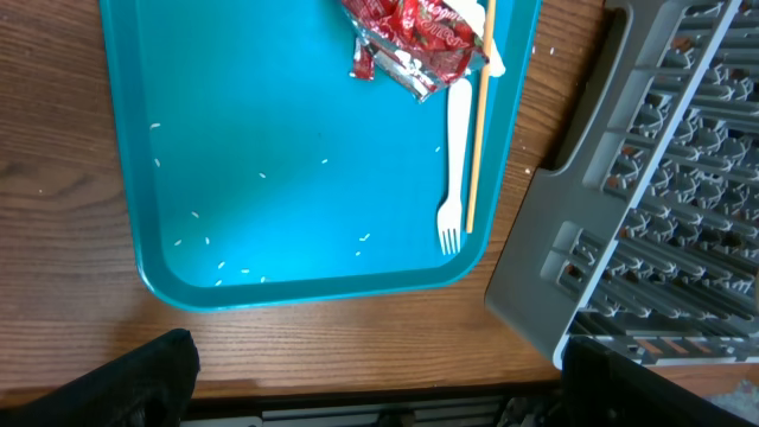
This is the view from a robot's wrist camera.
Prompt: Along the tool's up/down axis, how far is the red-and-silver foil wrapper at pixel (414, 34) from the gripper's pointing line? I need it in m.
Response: Up: 0.067 metres.

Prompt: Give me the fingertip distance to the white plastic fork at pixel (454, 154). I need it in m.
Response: Roughly 0.266 metres.

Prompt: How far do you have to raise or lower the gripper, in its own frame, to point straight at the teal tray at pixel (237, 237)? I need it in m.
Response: Down: 0.079 metres.

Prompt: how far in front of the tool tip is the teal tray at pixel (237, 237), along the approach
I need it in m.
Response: Roughly 0.196 metres.

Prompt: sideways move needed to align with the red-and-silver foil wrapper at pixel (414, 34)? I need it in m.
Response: Right: 0.022 metres.

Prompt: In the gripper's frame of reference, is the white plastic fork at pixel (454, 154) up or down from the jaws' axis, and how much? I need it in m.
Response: Down: 0.030 metres.

